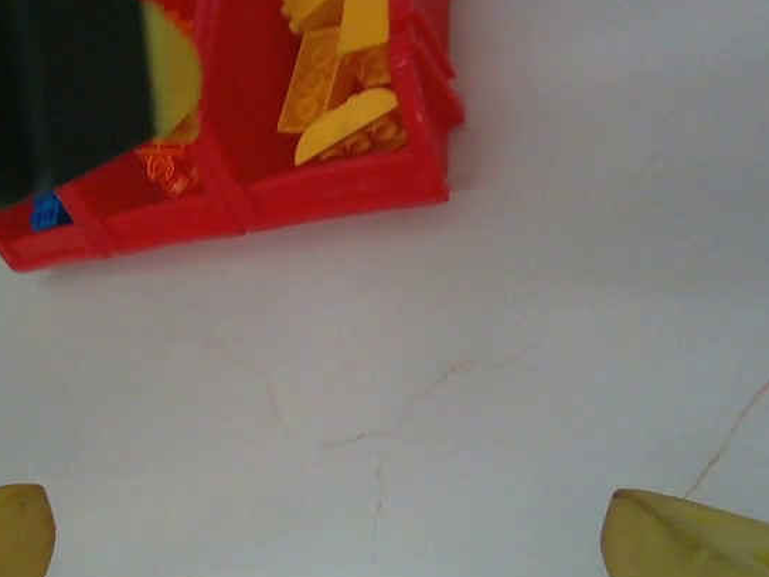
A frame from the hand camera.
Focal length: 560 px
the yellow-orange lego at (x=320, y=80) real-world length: 61 mm
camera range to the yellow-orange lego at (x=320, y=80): 320 mm
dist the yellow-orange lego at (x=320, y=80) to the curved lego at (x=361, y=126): 58 mm
